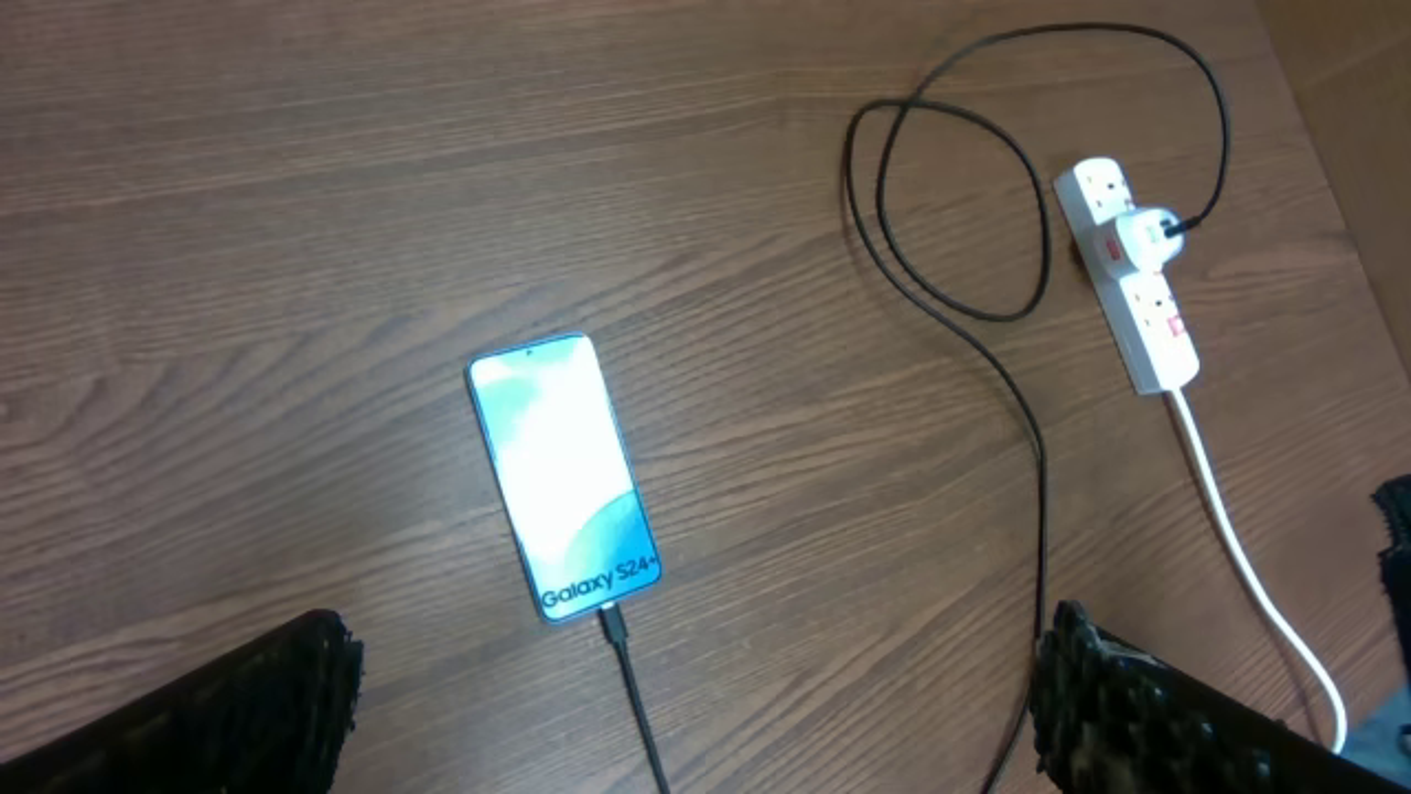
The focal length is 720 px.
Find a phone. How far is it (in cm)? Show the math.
Location: (552, 431)
Edges: (524, 345), (603, 600)
Size in the image = sqrt((603 - 524)^2 + (600 - 345)^2) = 267 px
Real size ≈ 15.5 cm
Distance = focal length * real size / size in the image = 720 * 15.5 / 267 = 41.8 cm
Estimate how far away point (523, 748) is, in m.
0.39
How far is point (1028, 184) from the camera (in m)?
0.61
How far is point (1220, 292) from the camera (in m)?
0.68
